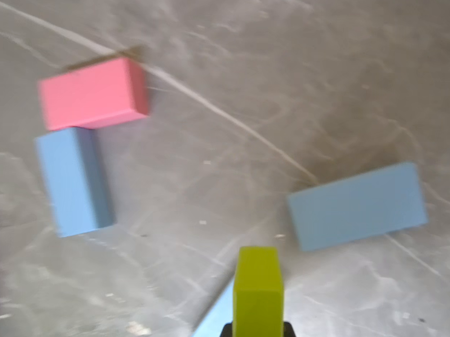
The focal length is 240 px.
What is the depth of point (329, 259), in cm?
13.9
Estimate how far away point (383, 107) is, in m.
0.13
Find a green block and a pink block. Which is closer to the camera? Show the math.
Green block: pixel (258, 287), depth: about 6.4 cm
Pink block: pixel (97, 96), depth: about 14.0 cm
Comparison: 6.4 < 14.0
Closer: green block
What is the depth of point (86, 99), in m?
0.14
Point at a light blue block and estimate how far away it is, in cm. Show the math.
Location: (368, 204)
Opposite edges: (350, 177), (365, 237)
Size in pixels = sqrt((365 - 350)^2 + (237 - 177)^2) = 62 px
True size: about 2.9 cm
Depth = focal length * true size / size in pixels = 240 * 2.9 / 62 = 11.2 cm
